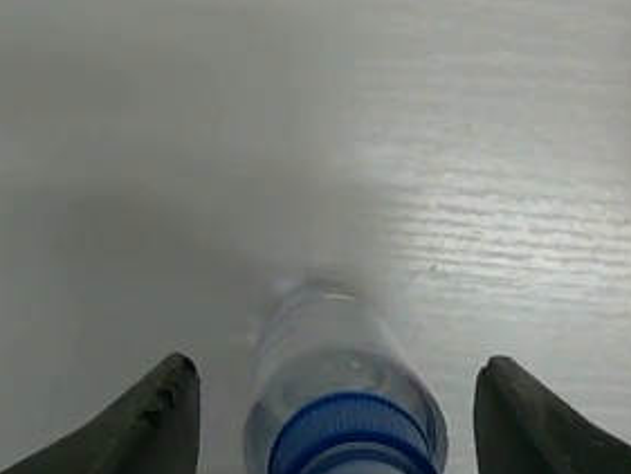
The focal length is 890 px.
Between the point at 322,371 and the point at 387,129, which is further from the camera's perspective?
the point at 387,129

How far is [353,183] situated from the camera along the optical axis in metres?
0.211

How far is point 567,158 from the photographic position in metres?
0.213

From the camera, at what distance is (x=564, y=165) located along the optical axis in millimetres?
213

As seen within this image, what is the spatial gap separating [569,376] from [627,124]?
0.209 feet

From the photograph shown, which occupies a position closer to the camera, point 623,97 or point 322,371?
point 322,371

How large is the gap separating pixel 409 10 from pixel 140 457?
139 mm

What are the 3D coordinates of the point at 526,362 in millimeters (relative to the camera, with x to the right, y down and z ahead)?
(52, 31, 216)

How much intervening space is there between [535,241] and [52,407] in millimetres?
123

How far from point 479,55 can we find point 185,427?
0.122 m

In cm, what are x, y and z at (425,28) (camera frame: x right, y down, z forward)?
(2.6, -5.0, 20.9)

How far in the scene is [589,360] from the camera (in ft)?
0.712

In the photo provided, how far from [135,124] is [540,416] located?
13.0cm

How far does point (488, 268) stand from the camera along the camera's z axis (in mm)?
214

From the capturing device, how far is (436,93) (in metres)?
0.211

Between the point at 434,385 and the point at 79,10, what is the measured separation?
0.401ft

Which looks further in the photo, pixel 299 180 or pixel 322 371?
pixel 299 180

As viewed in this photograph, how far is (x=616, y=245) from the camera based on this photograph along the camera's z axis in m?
0.215

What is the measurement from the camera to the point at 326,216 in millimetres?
212

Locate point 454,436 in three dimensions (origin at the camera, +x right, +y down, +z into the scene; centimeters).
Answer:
(3.5, 4.9, 21.8)

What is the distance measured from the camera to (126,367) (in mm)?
212
